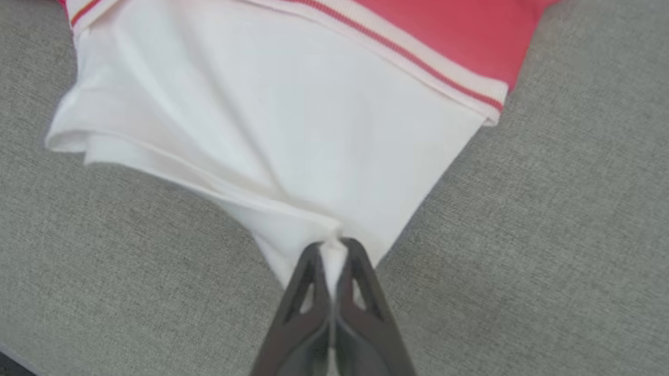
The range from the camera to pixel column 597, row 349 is 165mm.
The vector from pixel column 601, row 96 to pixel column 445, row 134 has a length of 66mm.
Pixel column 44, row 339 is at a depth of 189mm.
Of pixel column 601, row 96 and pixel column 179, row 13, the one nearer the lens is pixel column 179, row 13.
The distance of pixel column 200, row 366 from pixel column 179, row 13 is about 135mm.
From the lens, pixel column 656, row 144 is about 167mm away.
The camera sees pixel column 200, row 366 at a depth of 180mm.
